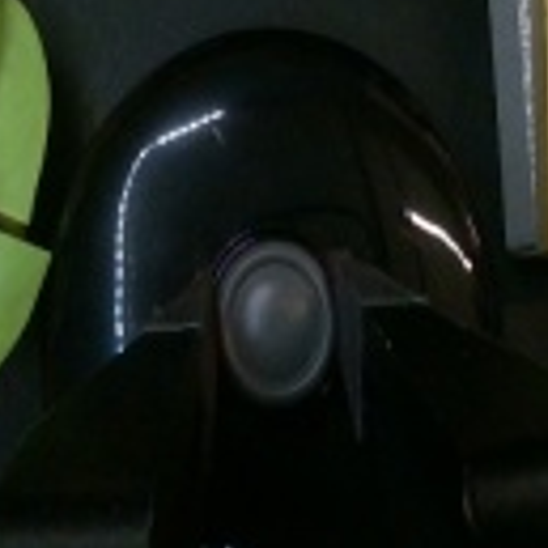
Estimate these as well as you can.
1. distance the surface at (490, 91) and the surface at (19, 261)
Reply in plain English.
I'd say 13.6 cm.
2. distance the surface at (231, 2) and the surface at (48, 91)
Reply in plain English.
I'd say 5.7 cm.
3. distance the surface at (53, 82) and the surface at (104, 87)
Reply in plain English.
I'd say 1.5 cm.
4. camera to the surface at (48, 91) distance pls
Reply in plain English.
Estimated at 17.3 cm.
